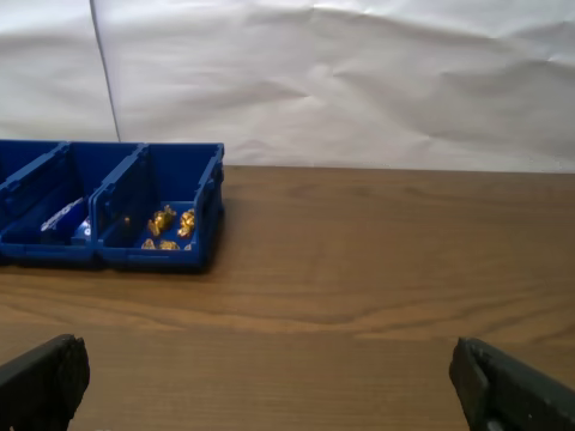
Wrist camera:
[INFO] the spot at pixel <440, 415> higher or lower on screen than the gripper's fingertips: lower
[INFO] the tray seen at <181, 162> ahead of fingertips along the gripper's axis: 37.9 centimetres
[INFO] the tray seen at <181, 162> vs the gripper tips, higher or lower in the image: higher
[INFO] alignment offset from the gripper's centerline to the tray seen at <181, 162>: 12.0 centimetres to the left, 9.2 centimetres down
